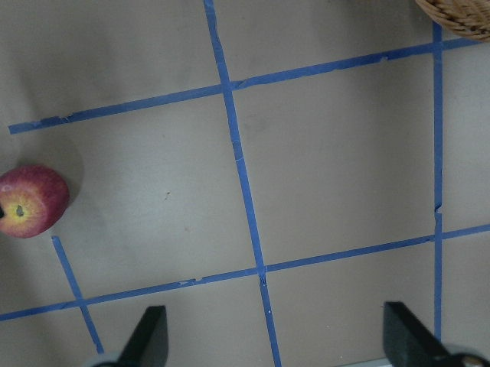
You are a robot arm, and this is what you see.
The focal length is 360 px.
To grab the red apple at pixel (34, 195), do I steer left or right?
Left, judging by the image.
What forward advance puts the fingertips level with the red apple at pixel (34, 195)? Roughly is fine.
21 cm more.
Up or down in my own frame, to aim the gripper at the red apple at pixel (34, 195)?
Move the gripper up.
